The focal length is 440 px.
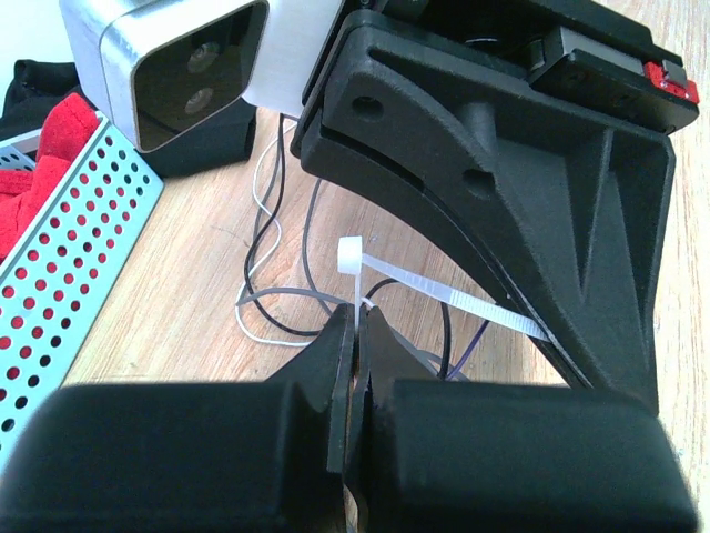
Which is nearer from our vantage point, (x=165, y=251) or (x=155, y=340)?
(x=155, y=340)

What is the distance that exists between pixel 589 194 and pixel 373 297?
156 millimetres

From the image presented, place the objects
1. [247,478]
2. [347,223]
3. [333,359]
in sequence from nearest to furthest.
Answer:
1. [247,478]
2. [333,359]
3. [347,223]

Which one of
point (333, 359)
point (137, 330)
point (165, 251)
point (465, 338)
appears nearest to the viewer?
point (333, 359)

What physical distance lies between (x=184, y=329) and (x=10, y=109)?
0.377 metres

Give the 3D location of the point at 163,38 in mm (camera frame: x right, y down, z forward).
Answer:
(-41, -49, 92)

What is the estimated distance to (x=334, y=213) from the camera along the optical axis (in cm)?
31.4

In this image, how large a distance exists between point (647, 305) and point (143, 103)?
14.3cm

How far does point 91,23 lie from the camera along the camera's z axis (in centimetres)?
8.8

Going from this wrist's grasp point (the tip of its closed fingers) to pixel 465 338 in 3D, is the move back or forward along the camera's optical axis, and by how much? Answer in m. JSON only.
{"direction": "forward", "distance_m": 0.073}

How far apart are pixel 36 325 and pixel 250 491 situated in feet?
1.147

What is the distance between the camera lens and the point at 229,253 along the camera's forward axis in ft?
1.097

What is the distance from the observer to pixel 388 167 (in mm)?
119

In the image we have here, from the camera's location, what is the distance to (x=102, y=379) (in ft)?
1.015

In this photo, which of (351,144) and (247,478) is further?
(351,144)

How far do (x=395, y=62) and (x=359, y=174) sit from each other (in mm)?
36

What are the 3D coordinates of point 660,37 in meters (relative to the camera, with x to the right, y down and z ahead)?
(0.205, -0.155, 0.289)

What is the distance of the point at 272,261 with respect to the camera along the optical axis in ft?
1.018

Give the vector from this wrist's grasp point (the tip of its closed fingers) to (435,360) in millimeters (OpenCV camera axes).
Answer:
(47, 29, 72)

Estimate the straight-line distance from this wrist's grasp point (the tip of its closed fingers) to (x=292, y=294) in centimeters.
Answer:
14.1

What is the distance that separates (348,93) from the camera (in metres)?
0.098

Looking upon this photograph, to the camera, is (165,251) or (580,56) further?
(165,251)

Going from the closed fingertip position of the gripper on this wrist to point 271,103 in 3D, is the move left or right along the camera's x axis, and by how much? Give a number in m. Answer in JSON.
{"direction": "left", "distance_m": 0.021}

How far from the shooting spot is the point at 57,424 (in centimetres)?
3.3

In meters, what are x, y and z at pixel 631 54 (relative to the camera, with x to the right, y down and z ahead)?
(0.072, -0.056, 0.113)

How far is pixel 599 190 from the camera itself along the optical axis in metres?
0.116

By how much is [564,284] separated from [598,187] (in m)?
0.028
